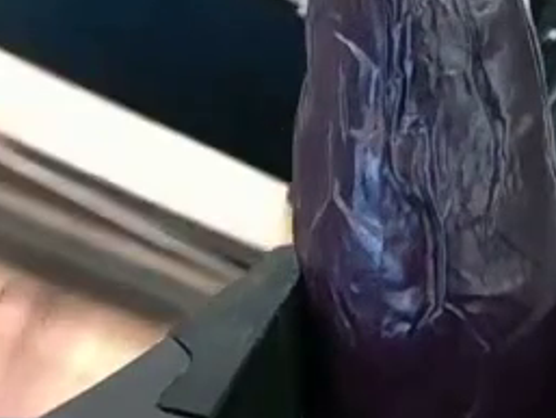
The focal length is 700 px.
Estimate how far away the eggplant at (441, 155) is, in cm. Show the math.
True size ≈ 3.3 cm
Edge pixels: (294, 167), (553, 147)
Size in the image = √((553 − 294)² + (167 − 147)²) = 260 px
Distance from the camera = focal length × true size ÷ size in the image = 700 × 3.3 ÷ 260 = 8.9 cm
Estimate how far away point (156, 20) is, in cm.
130.2
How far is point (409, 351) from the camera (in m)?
0.08
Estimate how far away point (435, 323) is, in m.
0.08
